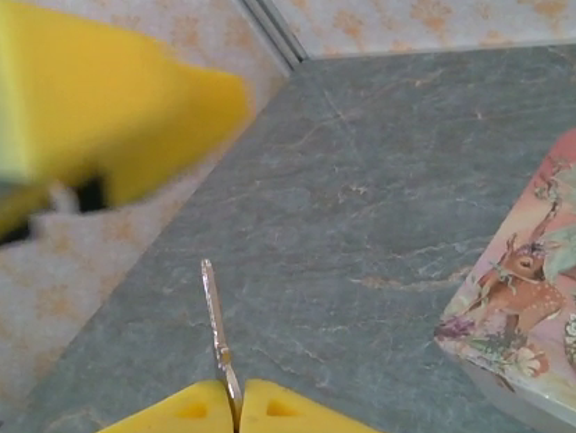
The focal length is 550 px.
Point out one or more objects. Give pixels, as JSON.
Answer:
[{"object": "key", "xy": [217, 320]}]

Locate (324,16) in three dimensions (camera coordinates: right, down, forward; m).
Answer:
(0.053, -0.295, 0.799)

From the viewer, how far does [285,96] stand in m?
0.831

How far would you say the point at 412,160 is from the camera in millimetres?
575

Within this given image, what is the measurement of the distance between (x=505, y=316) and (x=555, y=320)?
1.01 inches

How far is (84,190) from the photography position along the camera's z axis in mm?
182

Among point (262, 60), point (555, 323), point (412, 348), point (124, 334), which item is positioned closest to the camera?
point (555, 323)

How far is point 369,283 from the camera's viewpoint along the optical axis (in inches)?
19.78

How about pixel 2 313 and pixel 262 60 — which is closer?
pixel 2 313

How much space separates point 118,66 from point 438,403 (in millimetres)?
362

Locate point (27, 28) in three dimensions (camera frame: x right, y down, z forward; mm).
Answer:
(-47, -34, 93)

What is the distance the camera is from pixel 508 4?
23.53 inches

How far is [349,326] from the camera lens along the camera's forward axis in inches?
18.96

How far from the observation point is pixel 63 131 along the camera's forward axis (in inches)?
3.81

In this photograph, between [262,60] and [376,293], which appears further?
[262,60]

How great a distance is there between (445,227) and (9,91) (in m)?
0.445

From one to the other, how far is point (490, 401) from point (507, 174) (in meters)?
0.207

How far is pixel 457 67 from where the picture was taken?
63.5 cm
